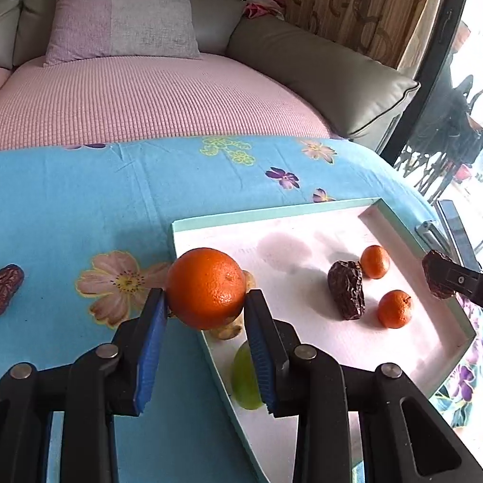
For the wrinkled dark-red date located at (346,275) and the green fruit located at (246,391), which is farther from the camera? Answer: wrinkled dark-red date
What's the minimum gripper opening that fits around the orange located at (203,282)? Measure in cm. Number only. Answer: 3.2
Find the depth of the orange located at (203,282). Measure in cm. Number only. Answer: 11.0
